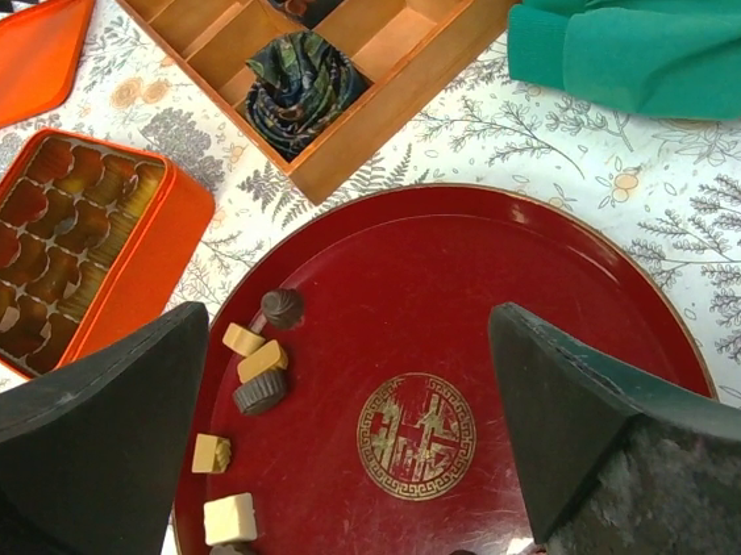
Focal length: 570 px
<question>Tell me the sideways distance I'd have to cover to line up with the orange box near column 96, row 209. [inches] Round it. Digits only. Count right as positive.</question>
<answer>-8</answer>
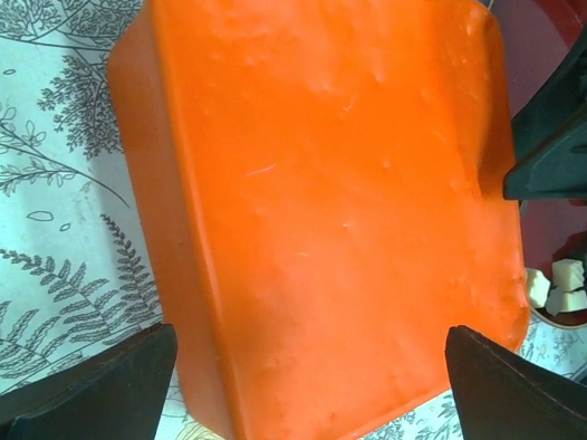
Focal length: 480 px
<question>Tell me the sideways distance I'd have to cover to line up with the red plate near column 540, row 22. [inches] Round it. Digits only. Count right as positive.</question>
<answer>7</answer>
